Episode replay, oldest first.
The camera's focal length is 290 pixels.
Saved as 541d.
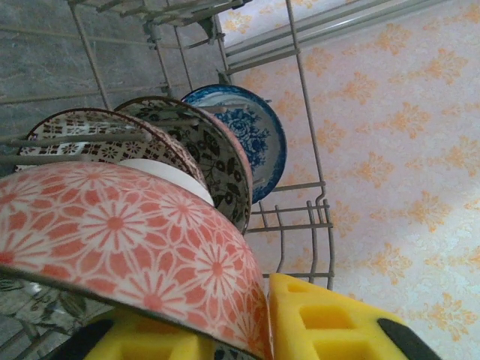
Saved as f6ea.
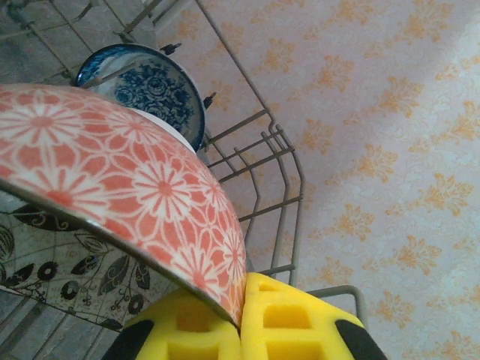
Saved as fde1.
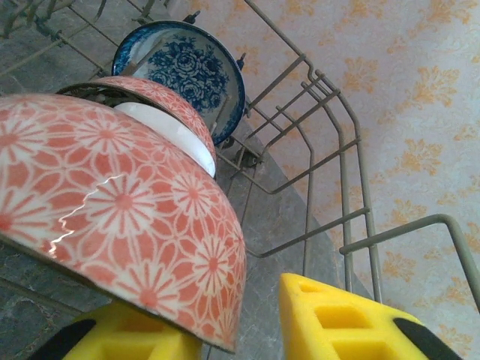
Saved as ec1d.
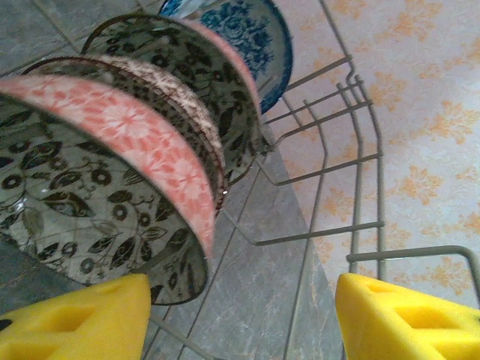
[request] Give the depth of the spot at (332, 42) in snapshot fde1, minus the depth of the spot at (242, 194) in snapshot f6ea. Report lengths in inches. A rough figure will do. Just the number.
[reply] -4
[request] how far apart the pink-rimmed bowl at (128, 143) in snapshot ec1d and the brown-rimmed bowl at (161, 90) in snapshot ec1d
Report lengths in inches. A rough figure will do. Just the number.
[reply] 2
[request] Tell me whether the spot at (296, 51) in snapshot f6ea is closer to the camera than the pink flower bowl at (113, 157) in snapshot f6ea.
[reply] No
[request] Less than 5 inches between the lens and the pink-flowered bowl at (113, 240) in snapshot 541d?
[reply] Yes
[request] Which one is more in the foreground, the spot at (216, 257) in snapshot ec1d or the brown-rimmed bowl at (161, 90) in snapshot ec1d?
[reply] brown-rimmed bowl at (161, 90) in snapshot ec1d
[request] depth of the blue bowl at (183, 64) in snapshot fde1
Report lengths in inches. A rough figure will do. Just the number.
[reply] 11
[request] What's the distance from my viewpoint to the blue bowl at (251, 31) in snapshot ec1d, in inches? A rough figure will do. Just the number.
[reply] 10
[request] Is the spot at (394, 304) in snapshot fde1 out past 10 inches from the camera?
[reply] Yes
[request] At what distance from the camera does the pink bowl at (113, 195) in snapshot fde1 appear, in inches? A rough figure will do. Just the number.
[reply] 2
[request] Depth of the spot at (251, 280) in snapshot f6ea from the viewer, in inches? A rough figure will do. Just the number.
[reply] 3
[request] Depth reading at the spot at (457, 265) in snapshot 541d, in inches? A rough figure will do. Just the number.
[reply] 16
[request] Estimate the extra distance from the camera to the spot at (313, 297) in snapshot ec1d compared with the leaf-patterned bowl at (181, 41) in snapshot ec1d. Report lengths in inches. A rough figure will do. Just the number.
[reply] 11
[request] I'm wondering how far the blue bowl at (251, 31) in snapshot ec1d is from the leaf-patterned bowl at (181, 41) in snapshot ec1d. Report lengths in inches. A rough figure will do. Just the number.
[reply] 5
